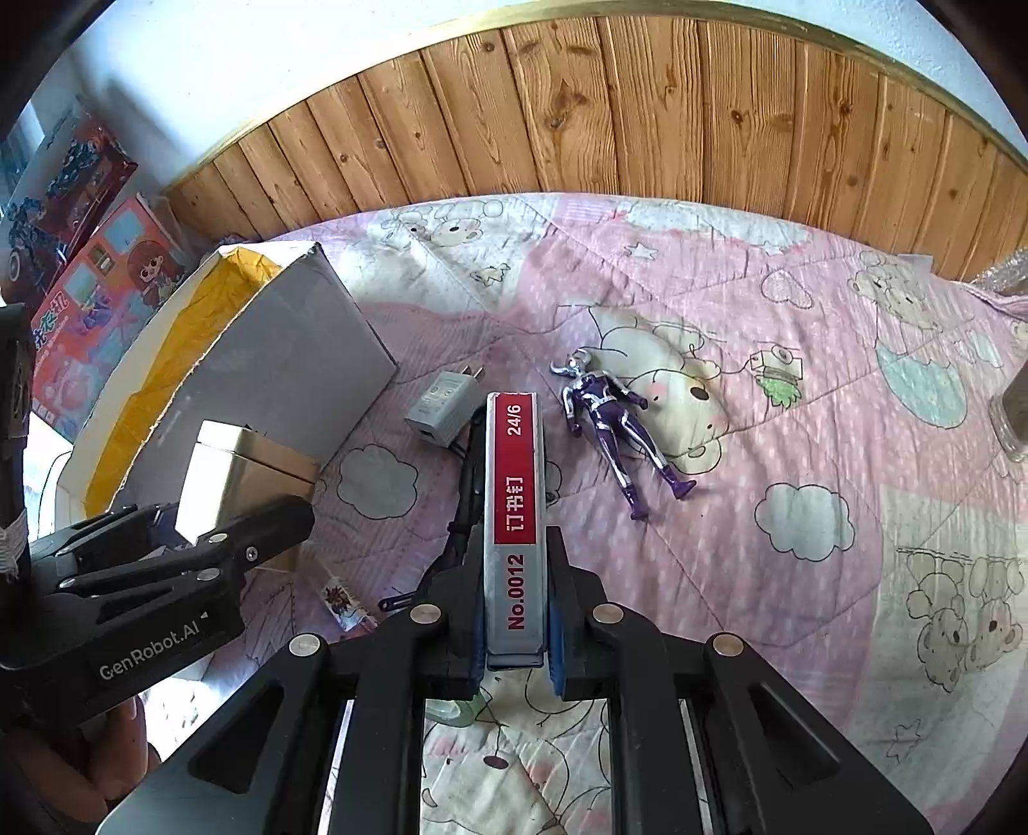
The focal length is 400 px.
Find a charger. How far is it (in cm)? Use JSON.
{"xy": [443, 404], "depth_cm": 21.6}
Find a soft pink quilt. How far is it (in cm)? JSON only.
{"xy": [836, 449], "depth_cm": 15.6}
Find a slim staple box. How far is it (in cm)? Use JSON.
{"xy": [514, 507], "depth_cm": 9.5}
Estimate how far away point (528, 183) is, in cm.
34.6
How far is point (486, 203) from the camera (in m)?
0.35
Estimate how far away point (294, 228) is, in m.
0.48
